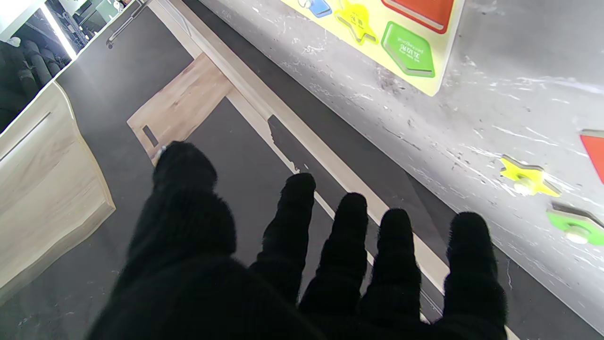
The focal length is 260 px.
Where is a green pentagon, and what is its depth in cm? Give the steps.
Position in the image: (408, 49)
Opposite edges: (381, 38), (433, 66)
Apparent size = √((433 − 381)² + (66 − 38)²) = 59 px
Physical size ≈ 4.4 cm
Distance from the camera = focal length × physical size ÷ apparent size = 260 × 4.4 ÷ 59 = 19.4 cm
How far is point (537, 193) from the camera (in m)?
0.196
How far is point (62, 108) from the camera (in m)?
0.691
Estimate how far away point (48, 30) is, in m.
2.475
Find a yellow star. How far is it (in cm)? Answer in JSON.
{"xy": [525, 175], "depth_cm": 18.9}
